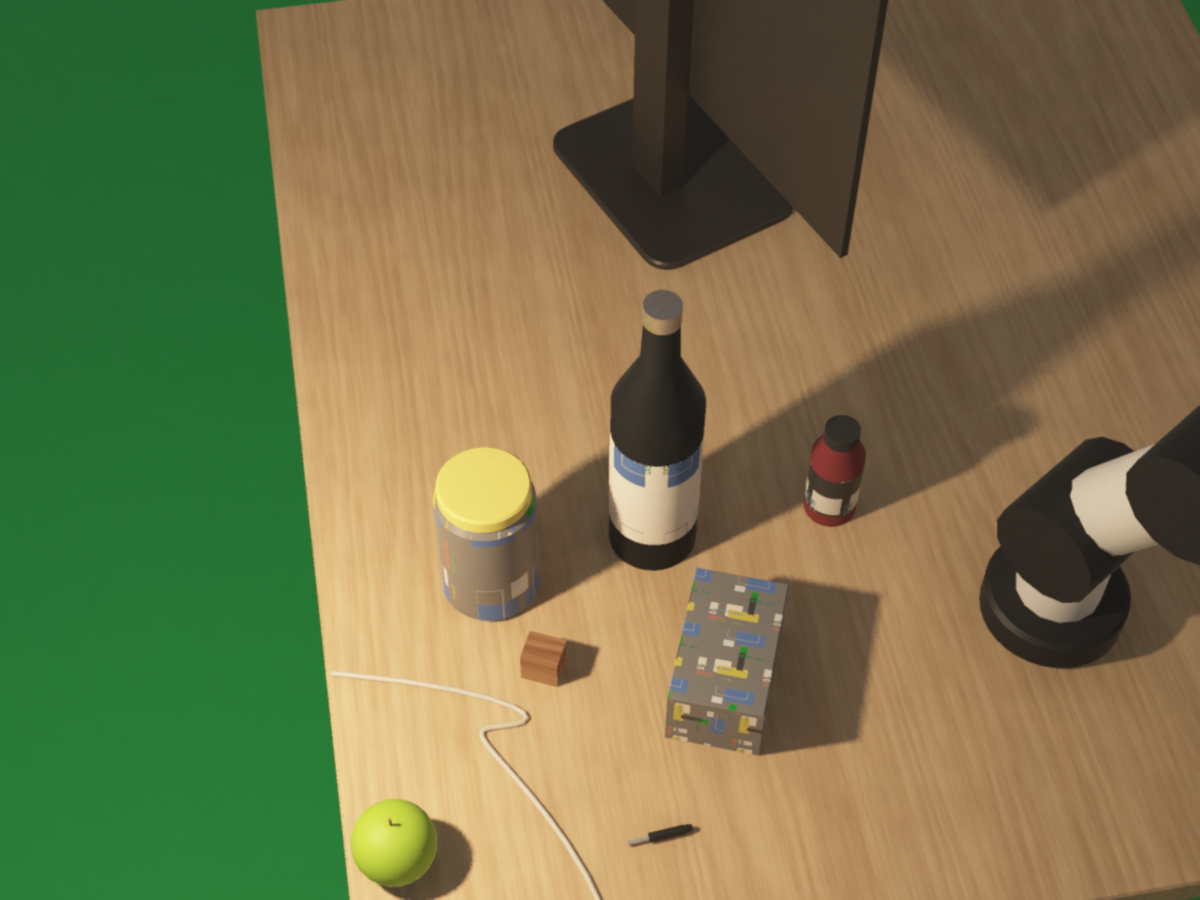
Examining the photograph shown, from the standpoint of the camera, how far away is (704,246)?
1834 millimetres

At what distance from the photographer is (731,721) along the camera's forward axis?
1.480m

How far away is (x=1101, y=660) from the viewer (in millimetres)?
1569

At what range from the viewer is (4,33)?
336.3cm

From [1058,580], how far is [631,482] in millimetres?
345

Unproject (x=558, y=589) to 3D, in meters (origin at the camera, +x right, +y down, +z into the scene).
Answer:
(-0.035, 0.119, 1.609)

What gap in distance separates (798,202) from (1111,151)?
0.433m

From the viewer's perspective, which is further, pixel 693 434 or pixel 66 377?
pixel 66 377

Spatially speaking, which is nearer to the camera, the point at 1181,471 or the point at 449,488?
the point at 1181,471

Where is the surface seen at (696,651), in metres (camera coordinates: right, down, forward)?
(0.076, 0.159, 1.497)

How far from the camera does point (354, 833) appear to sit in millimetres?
1423

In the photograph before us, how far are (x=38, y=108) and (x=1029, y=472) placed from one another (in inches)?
84.63

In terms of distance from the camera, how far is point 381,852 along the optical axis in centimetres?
140.4

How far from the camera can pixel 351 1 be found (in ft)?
6.772

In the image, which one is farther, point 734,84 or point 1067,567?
point 734,84

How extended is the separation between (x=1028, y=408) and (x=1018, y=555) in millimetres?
267

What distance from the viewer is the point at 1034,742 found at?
4.997 feet
